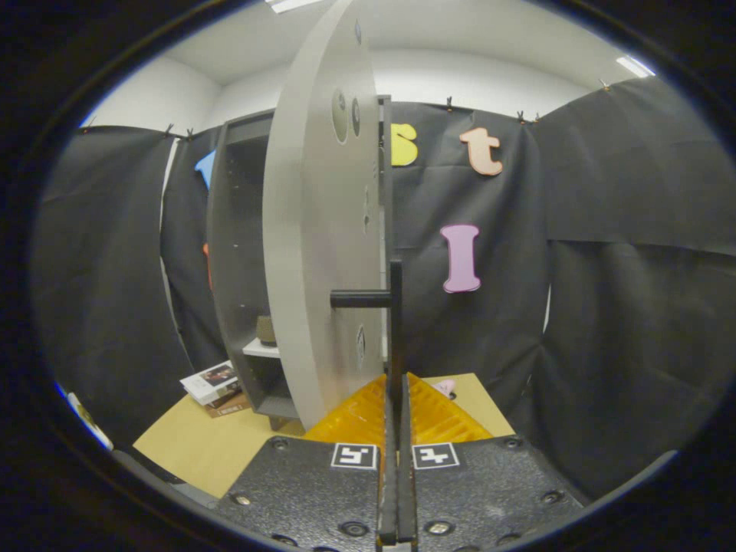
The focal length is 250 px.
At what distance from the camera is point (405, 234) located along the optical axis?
96.4 centimetres

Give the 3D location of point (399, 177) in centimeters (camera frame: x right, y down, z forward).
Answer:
(12.3, -46.8, 94.1)

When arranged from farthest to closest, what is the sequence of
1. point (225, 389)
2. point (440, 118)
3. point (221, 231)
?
point (440, 118), point (225, 389), point (221, 231)

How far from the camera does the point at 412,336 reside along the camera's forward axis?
100.2 centimetres

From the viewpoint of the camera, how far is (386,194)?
0.404 m

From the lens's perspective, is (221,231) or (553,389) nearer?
(221,231)

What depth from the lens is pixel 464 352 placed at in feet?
3.241

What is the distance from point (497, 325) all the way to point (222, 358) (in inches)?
49.99

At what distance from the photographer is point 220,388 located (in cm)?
61.8

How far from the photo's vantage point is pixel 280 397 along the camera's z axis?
0.600 meters

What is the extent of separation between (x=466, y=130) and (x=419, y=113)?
24.1 cm

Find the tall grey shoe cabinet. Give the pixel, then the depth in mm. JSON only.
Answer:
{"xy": [236, 253], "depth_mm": 552}

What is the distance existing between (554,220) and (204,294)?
5.239 feet

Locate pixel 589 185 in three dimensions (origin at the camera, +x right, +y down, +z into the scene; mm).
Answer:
(837, -412, 589)

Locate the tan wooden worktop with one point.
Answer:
[202,445]

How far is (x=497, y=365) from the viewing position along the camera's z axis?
975 mm

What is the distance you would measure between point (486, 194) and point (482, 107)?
23.13 inches

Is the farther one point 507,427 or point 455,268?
point 455,268

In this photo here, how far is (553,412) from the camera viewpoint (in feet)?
2.349
